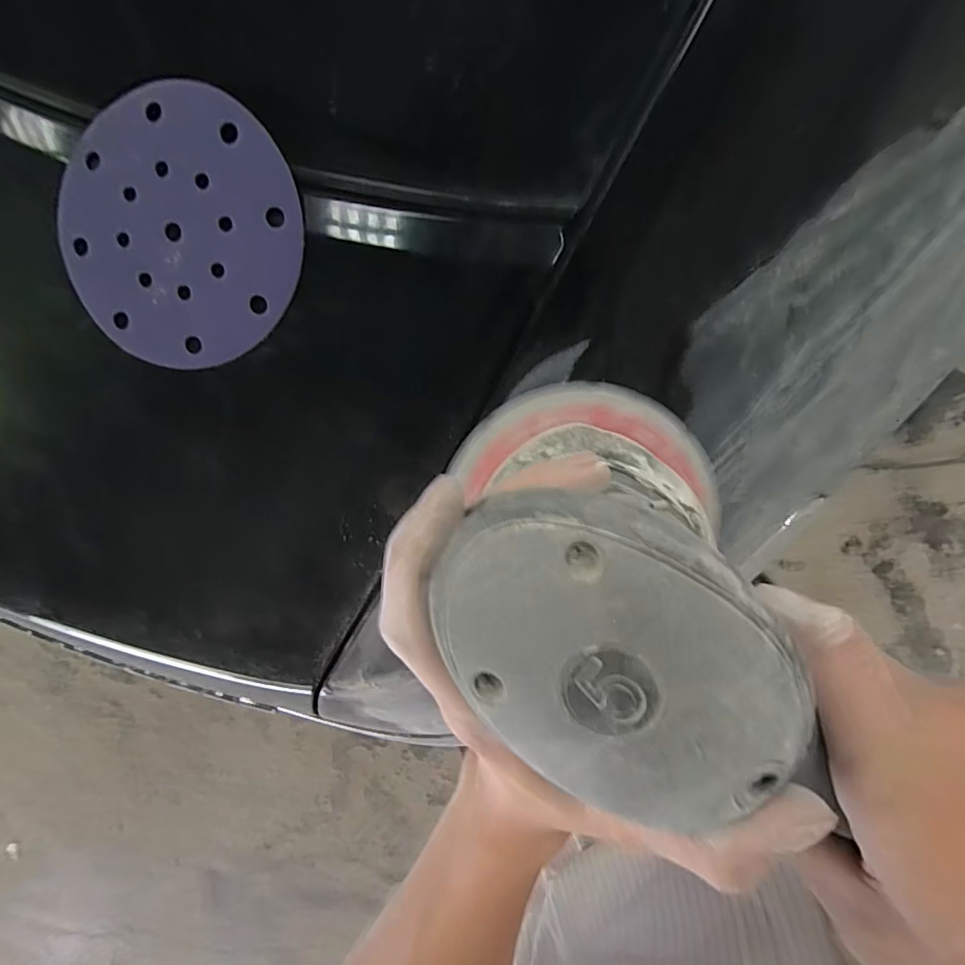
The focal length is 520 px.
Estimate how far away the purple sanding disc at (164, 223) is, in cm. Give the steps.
Edge pixels: (179, 78), (179, 370)
True span ≈ 16.5 cm
Span in the image = 370 - 78 = 292 px
Depth = focal length * true span / span in the image = 520 * 16.5 / 292 = 29.4 cm
